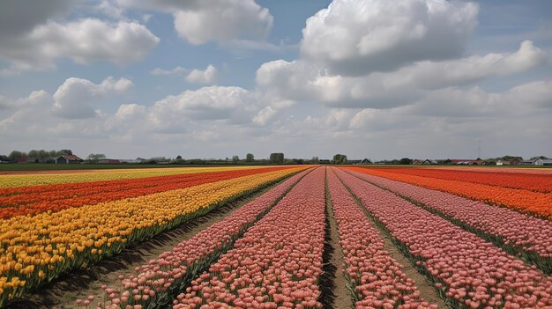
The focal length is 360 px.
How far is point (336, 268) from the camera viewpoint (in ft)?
29.2

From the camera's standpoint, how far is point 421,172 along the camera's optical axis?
50969mm

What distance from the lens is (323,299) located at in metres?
6.90

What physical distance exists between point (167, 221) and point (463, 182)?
1024 inches

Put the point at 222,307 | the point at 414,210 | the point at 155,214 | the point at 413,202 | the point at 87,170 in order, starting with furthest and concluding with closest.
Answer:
the point at 87,170, the point at 413,202, the point at 414,210, the point at 155,214, the point at 222,307

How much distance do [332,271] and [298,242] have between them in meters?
1.31

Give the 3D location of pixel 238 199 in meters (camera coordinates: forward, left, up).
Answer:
(21.41, 2.24, -2.69)

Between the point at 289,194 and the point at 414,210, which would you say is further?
the point at 289,194

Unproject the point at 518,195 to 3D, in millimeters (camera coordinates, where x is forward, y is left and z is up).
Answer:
(18391, -12468, -2127)

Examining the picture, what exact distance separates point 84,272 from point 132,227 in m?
2.19

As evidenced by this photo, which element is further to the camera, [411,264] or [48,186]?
[48,186]

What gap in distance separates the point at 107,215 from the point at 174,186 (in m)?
12.6

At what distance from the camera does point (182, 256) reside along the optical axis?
7.98 m

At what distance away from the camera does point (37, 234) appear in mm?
8992

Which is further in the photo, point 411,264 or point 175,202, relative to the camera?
point 175,202

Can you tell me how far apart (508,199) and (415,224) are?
8300 mm

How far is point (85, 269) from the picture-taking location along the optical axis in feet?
25.5

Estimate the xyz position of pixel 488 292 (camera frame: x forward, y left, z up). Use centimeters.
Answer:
(631, -375, -244)

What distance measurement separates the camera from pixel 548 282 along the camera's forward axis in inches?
245

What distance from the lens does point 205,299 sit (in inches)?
247

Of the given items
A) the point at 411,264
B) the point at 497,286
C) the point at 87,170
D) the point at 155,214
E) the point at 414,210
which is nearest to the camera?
the point at 497,286

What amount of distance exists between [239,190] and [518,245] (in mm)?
15454

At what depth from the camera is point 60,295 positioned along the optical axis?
669cm
